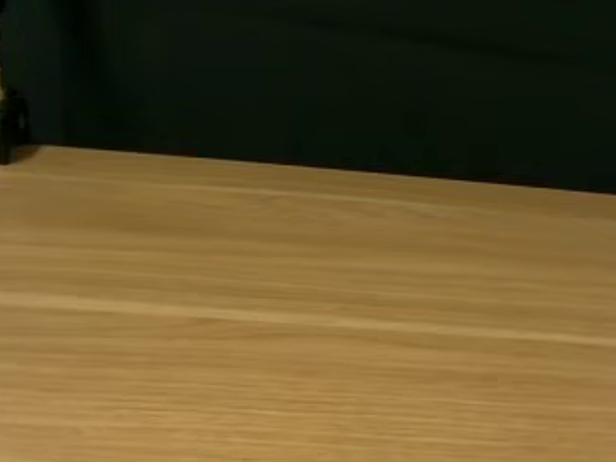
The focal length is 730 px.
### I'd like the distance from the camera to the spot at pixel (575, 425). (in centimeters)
It's about 35.6 cm away.

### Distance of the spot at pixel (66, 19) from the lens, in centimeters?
The depth is 67.6 cm.

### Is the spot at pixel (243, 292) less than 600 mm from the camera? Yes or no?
yes

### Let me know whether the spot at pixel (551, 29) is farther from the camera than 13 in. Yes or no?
yes

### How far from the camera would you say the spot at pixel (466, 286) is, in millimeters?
The depth is 470 mm.

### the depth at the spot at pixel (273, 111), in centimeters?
About 69.8 cm from the camera.

